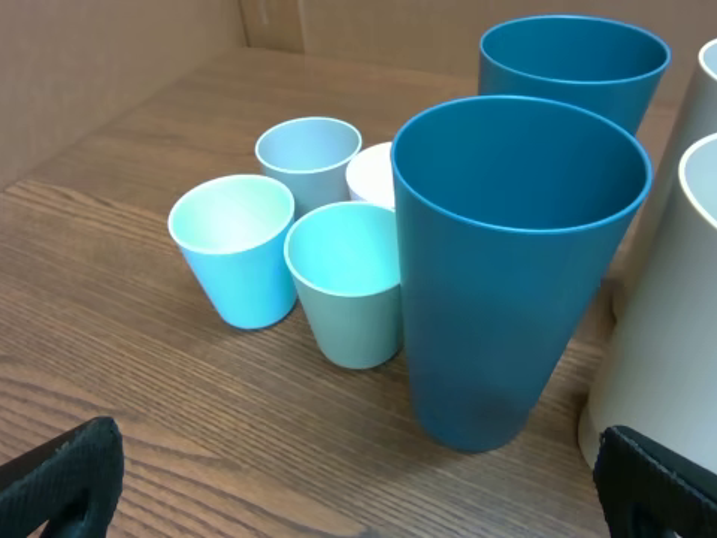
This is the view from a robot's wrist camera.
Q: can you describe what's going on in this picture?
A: a bunch of empty, tapered cups are standing close together, with small ones in pale blue, green and white next to taller ones in dark blue and off-white. two black gripper fingers poke in from the bottom corners.
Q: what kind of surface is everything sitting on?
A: brown wood-grain surface
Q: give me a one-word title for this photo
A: cups
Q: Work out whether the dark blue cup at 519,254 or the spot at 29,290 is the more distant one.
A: That's the spot at 29,290.
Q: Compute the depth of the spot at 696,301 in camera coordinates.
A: About 0.157 meters.
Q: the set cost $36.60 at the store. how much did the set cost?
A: $36.60
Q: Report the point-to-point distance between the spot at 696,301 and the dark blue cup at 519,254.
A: roughly 0.063 meters
